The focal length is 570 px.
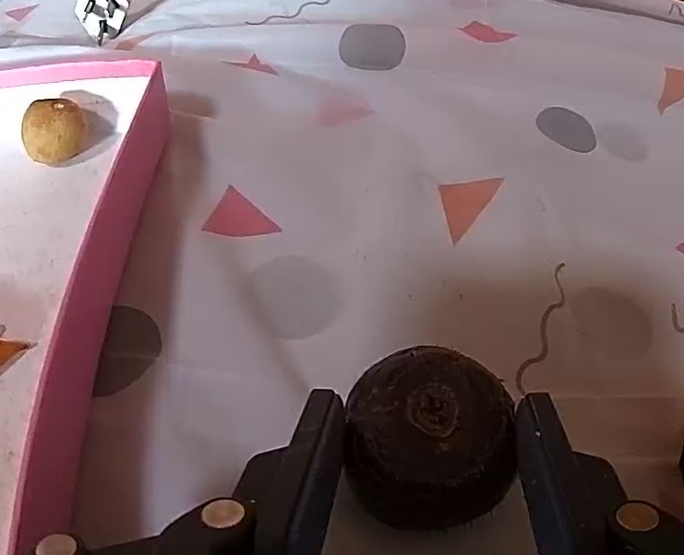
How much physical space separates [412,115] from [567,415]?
0.148 meters

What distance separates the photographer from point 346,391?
146 millimetres

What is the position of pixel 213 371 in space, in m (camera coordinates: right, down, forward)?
(-0.034, 0.025, 0.145)

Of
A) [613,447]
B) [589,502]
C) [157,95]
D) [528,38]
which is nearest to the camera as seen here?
[589,502]

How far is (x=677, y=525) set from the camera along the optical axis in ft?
0.222

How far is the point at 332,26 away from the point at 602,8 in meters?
0.234

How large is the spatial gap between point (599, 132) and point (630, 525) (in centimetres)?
22.4

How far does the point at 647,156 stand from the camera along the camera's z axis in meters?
0.241

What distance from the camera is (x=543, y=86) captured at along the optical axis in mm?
256

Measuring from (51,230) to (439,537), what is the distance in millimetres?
150

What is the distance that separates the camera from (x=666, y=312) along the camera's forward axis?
17.5 centimetres

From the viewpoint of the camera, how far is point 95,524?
0.373 feet

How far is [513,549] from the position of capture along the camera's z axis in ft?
0.390

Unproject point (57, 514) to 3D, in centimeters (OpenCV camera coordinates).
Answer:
(-6.3, 5.1, 10.4)

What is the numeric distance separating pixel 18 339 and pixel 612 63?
0.282m

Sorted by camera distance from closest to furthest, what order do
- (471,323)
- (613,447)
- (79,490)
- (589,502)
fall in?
(589,502) → (79,490) → (613,447) → (471,323)

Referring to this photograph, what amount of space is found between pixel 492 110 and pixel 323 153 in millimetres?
89

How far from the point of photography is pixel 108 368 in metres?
0.142

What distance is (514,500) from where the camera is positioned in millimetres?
127

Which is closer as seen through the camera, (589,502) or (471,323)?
(589,502)

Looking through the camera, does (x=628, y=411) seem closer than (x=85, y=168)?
Yes

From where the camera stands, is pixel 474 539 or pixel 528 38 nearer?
pixel 474 539

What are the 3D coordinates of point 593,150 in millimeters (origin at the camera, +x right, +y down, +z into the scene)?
(114, -59, 238)
